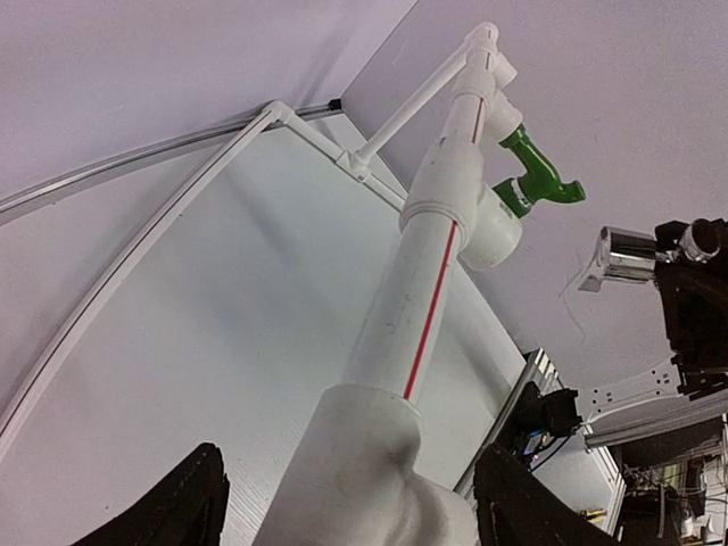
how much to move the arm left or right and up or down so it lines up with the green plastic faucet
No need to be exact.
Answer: 159 millimetres to the right / 20 millimetres up.
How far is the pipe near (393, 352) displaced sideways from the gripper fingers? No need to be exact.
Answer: 12 millimetres to the right.
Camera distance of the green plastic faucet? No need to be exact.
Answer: 303 millimetres.
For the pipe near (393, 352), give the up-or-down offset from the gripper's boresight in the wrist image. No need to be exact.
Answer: 12 millimetres up.
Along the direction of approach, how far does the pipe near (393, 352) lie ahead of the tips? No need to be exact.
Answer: 33 millimetres.
